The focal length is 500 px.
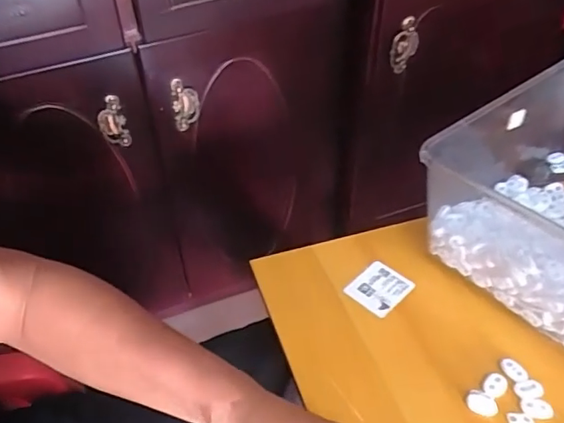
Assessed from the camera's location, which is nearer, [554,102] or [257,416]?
[257,416]

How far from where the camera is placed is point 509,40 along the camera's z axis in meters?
0.905

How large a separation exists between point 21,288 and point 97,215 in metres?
0.416

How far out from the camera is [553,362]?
0.481 metres

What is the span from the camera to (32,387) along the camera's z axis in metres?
0.487

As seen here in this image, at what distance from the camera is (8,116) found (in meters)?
0.626

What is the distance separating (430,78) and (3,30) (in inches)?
26.63

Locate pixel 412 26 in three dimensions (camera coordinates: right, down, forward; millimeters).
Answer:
(192, -279, 775)

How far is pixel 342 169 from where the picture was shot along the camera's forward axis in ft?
3.254

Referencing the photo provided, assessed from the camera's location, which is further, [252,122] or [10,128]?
[252,122]

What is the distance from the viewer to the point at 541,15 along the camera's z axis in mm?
894

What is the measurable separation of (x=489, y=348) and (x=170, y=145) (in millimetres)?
521

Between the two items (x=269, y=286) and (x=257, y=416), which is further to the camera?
(x=269, y=286)

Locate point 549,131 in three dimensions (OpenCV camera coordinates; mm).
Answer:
(338, -103, 683)

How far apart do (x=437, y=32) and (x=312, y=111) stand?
9.20 inches

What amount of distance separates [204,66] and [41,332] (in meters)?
0.464

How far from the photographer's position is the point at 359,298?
53.5 centimetres

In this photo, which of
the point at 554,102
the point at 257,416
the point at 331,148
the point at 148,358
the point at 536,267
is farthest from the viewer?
the point at 331,148

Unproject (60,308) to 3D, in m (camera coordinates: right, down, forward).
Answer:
(-0.175, 0.077, 0.380)

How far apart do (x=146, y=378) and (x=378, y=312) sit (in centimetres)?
25.4

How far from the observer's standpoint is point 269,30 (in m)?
0.718

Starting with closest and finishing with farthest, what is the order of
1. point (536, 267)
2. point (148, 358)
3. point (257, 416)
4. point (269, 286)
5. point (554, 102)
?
point (257, 416)
point (148, 358)
point (536, 267)
point (269, 286)
point (554, 102)

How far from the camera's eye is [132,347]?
374 mm
